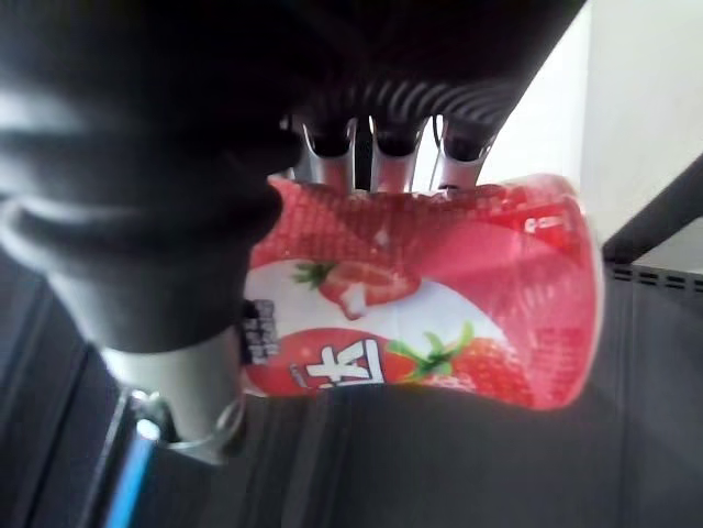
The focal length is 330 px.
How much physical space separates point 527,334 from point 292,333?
0.060m

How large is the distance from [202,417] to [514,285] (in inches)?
3.11

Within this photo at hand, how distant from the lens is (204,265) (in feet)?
0.176

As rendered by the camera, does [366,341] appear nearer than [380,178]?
Yes

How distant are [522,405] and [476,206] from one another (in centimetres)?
5.6

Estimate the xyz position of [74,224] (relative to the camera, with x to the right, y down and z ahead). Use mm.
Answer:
(-36, -7, 45)

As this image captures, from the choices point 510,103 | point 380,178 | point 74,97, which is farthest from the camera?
point 380,178

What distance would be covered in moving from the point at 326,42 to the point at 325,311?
0.191 ft

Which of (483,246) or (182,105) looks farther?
(483,246)

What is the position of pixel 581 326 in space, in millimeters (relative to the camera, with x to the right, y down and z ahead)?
(57, 12, 79)

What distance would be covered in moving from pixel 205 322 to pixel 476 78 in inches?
2.77

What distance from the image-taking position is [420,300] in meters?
0.085

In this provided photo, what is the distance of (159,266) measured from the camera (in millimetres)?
50

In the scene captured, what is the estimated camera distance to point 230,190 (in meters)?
0.050

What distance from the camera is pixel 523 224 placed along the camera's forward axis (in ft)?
0.272

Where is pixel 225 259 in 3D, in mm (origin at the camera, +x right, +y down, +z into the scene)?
(-20, -3, 56)

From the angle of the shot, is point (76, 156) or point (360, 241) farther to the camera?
point (360, 241)

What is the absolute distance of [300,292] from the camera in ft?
0.286

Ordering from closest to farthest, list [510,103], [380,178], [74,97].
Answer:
[74,97]
[510,103]
[380,178]

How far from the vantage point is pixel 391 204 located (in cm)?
9.2

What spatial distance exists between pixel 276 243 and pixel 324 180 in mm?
52

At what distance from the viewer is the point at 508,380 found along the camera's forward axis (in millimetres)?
87

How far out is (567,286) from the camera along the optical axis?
79mm
